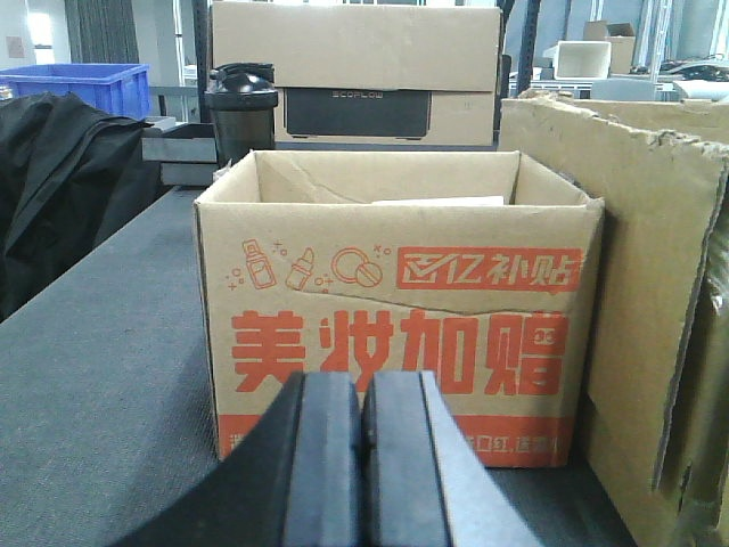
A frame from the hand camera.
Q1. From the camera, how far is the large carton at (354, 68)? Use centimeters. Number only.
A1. 91

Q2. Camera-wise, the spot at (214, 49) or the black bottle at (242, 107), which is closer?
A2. black bottle at (242, 107)

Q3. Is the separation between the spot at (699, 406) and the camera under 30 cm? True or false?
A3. true

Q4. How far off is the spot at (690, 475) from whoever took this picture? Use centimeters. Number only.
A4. 23

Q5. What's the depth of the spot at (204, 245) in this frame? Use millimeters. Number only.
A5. 275

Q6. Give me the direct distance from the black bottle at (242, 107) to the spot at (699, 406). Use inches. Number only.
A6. 23

